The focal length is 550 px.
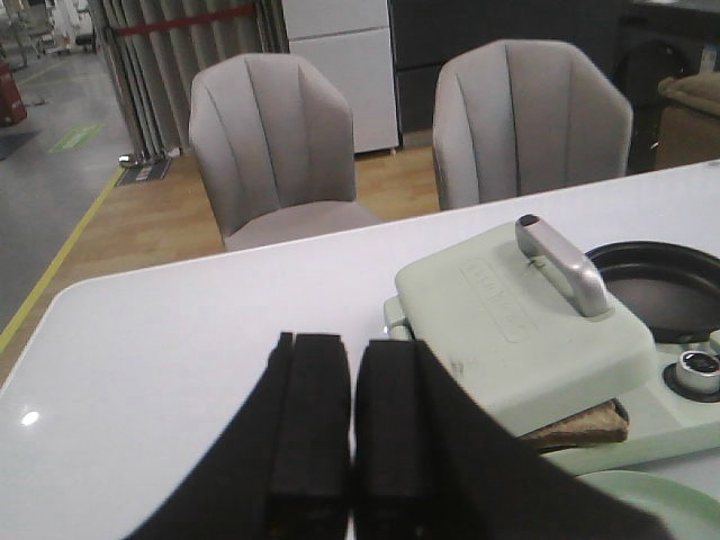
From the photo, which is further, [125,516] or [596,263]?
[596,263]

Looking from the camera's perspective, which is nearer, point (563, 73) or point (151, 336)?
point (151, 336)

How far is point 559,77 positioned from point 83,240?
8.271 ft

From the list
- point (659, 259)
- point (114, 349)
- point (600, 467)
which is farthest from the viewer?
point (114, 349)

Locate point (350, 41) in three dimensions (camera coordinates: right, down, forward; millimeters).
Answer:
(-60, -1143, 3107)

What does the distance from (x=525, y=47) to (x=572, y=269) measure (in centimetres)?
108.0

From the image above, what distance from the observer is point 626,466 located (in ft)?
1.46

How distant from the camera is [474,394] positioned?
419mm

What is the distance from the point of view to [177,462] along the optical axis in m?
0.53

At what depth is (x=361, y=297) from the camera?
2.445 ft

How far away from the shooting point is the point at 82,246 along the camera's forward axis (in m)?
2.85

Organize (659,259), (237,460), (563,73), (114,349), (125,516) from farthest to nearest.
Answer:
(563,73) → (114,349) → (659,259) → (125,516) → (237,460)

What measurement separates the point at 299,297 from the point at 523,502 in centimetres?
70.8

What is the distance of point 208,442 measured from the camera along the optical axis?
1.810ft

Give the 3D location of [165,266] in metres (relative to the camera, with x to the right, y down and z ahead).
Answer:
(-0.315, 0.034, 0.894)

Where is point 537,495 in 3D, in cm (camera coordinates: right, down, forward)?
(2.1, 3.0, 6.6)

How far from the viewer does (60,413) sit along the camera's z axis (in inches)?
24.26

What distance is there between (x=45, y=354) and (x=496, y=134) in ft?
3.57

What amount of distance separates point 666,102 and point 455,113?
881mm

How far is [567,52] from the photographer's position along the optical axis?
134.0 centimetres

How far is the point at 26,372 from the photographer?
688 millimetres

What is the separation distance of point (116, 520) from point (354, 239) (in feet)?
1.71
